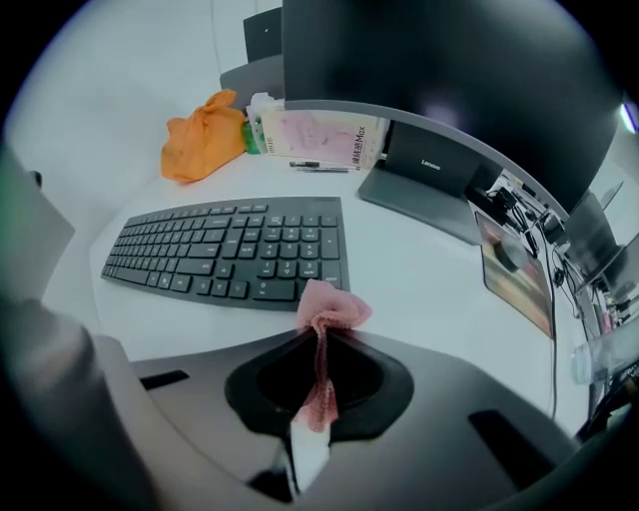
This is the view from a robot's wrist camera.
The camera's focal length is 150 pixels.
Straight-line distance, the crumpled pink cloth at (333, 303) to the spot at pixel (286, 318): 40 millimetres.
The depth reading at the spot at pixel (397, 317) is 121 millimetres.
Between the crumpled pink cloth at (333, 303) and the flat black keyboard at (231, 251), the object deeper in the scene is the flat black keyboard.
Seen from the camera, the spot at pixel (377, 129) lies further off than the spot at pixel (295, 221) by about 66 millimetres.
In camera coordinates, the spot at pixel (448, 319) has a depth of 116 millimetres.
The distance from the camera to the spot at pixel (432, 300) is 129 millimetres.
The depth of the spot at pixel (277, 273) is 128 millimetres.
